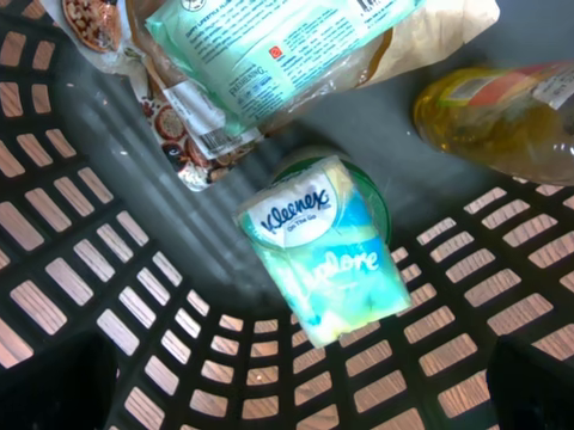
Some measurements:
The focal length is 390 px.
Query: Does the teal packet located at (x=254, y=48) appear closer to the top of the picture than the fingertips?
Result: yes
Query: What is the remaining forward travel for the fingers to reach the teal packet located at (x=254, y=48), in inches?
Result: 5.4in
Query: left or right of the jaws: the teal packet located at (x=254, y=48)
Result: left
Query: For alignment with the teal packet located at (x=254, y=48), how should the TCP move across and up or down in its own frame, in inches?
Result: 0.8in to the left / 2.5in up
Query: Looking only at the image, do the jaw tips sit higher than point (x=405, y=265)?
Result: no
